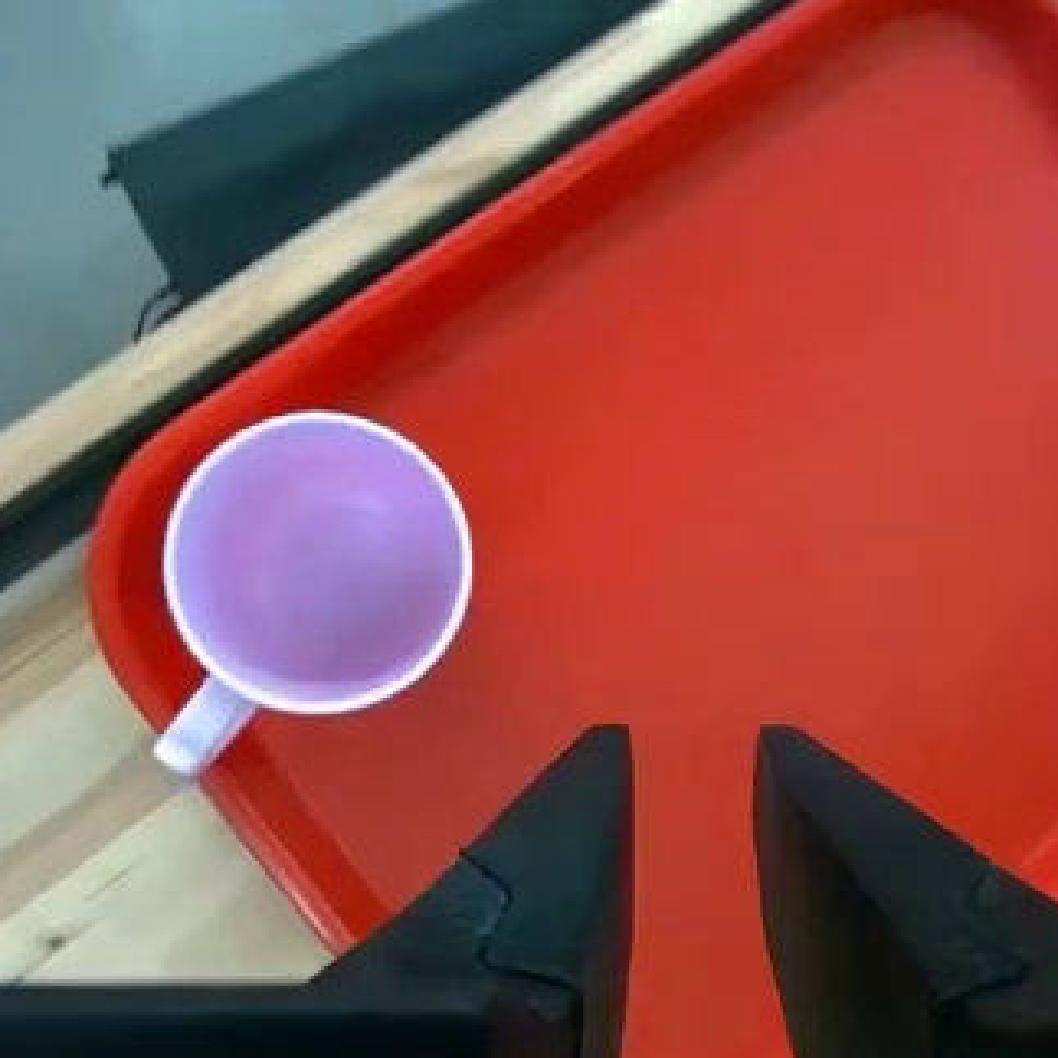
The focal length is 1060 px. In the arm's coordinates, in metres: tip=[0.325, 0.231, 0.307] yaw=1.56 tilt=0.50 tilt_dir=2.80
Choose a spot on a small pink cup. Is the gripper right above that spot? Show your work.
Small pink cup: pixel (316, 525)
Spot straight below the gripper: (505, 742)
Offset right in the image: about -0.070 m
Offset up in the image: about 0.078 m
Image right, in the arm's axes = (cos(yaw), sin(yaw)) = (cos(1.56), sin(1.56)) = (0.011, 1.000)
Image up, in the arm's axes = (-sin(yaw), cos(yaw)) = (-1.000, 0.011)
Move = offset right * image right + offset up * image up = -0.070 * (0.011, 1.000) + 0.078 * (-1.000, 0.011) = (-0.079, -0.069) m
New position = tip + move = (0.325, 0.231) + (-0.079, -0.069) = (0.246, 0.162) m
Distance to move = sqrt((-0.079)^2 + (-0.069)^2) = 0.105 m
Lined up (within 0.02 m)? 0.105 >= 0.02, so no
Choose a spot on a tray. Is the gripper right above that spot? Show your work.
Tray: pixel (840, 375)
Spot straight below the gripper: (505, 742)
Offset right in the image: about 0.133 m
Offset up in the image: about 0.146 m
Image right, in the arm's axes = (cos(yaw), sin(yaw)) = (cos(1.56), sin(1.56)) = (0.011, 1.000)
Image up, in the arm's axes = (-sin(yaw), cos(yaw)) = (-1.000, 0.011)
Move = offset right * image right + offset up * image up = 0.133 * (0.011, 1.000) + 0.146 * (-1.000, 0.011) = (-0.145, 0.135) m
New position = tip + move = (0.325, 0.231) + (-0.145, 0.135) = (0.180, 0.366) m
Distance to move = sqrt((-0.145)^2 + 0.135^2) = 0.198 m
Lined up (within 0.02 m)? 0.198 >= 0.02, so no
